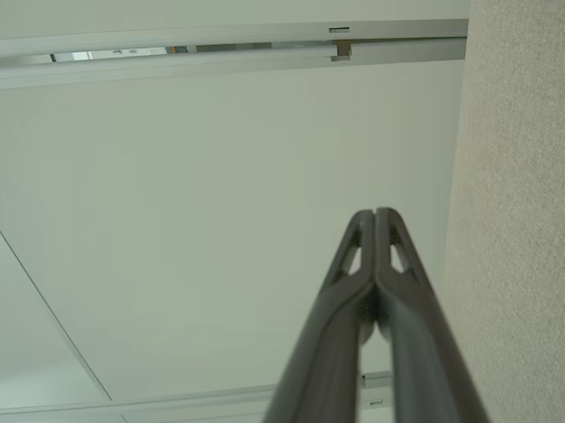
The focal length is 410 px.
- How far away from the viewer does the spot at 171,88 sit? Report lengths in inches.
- 30.6 in.
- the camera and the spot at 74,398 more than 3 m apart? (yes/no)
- No.
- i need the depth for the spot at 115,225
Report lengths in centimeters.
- 96.1 cm.
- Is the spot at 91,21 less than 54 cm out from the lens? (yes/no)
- No.
